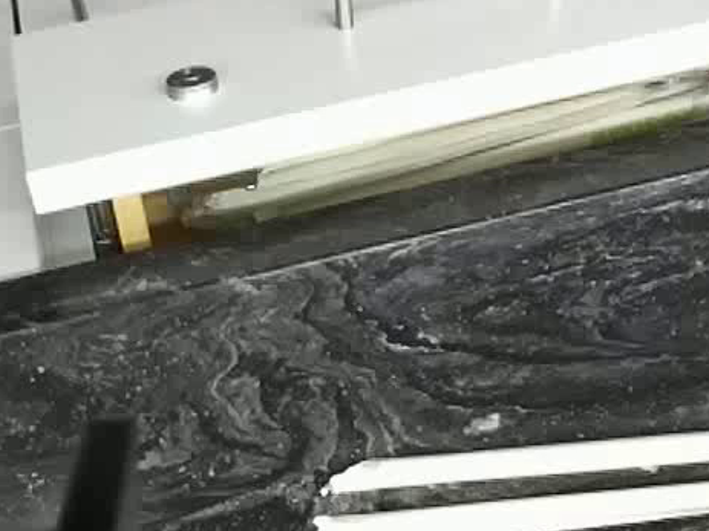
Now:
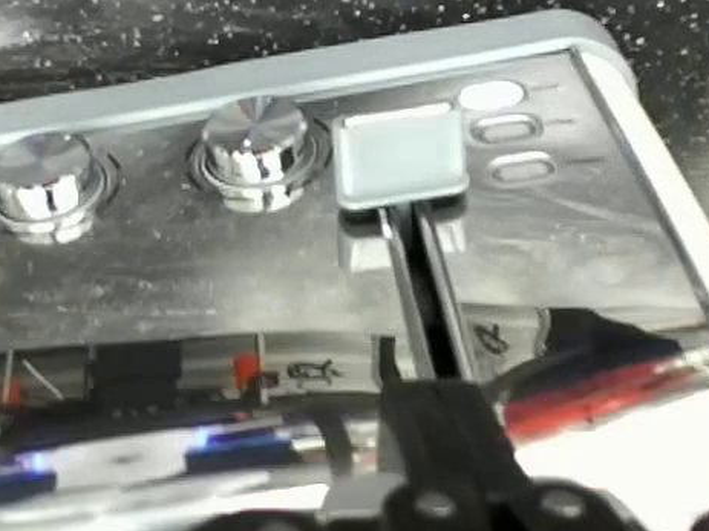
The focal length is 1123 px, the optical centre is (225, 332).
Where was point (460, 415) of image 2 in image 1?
on the gripper
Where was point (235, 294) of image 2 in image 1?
out of view
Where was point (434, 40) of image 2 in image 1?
out of view
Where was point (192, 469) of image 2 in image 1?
out of view
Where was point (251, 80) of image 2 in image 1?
out of view
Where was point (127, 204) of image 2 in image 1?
out of view
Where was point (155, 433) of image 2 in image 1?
out of view
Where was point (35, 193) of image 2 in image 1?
out of view
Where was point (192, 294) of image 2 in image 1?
out of view
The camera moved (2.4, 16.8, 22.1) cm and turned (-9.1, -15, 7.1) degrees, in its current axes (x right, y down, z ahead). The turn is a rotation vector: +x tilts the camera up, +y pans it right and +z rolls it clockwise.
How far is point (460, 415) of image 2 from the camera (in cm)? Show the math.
In image 1: it moves with the camera, so can't triangulate
Estimated depth ≈ 15.4 cm
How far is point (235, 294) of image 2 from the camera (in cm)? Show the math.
In image 1: out of view, so can't triangulate
Estimated depth ≈ 26.5 cm
